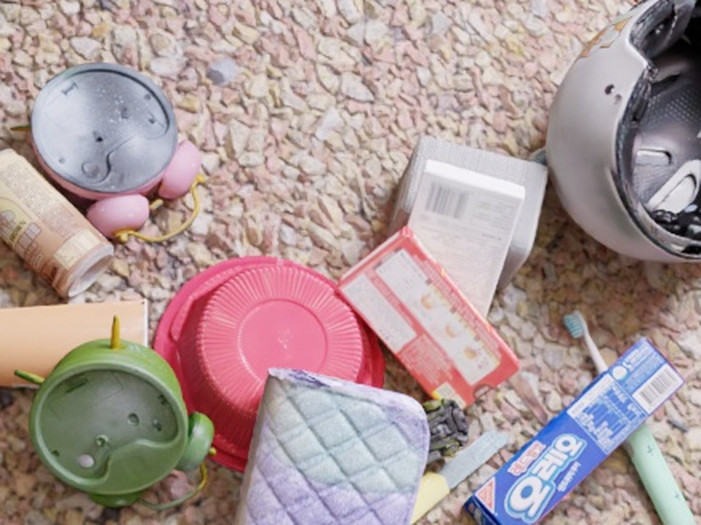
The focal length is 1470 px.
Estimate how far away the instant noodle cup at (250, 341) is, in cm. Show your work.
Edges: (184, 395), (344, 298)
Actual size: about 15.2 cm
Size in pixels = sqrt((344 - 184)^2 + (395 - 298)^2) = 187 px
Distance from the camera = focal length * actual size / size in pixels = 1470 * 15.2 / 187 = 119.5 cm
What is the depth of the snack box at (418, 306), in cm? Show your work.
Edges: (375, 248), (493, 387)
Actual size: about 15.0 cm
Size in pixels = sqrt((493 - 375)^2 + (387 - 248)^2) = 182 px
Distance from the camera = focal length * actual size / size in pixels = 1470 * 15.0 / 182 = 121.2 cm
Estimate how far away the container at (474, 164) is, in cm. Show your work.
Edges: (393, 195), (538, 228)
Actual size: about 12.8 cm
Size in pixels = sqrt((538 - 393)^2 + (228 - 195)^2) = 149 px
Distance from the camera = focal length * actual size / size in pixels = 1470 * 12.8 / 149 = 126.3 cm
